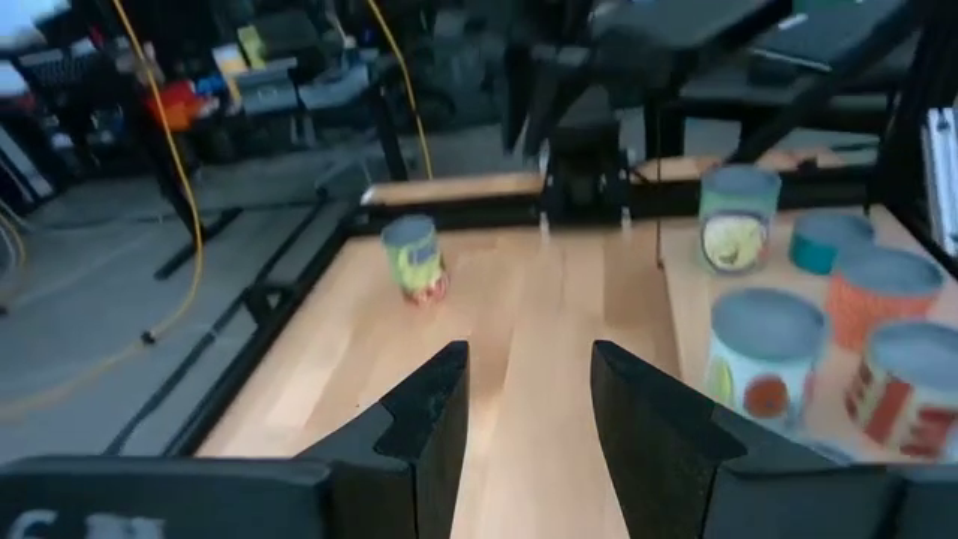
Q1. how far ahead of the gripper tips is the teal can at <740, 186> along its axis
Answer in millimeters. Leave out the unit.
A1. 330

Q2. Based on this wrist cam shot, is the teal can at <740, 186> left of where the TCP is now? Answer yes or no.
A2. No.

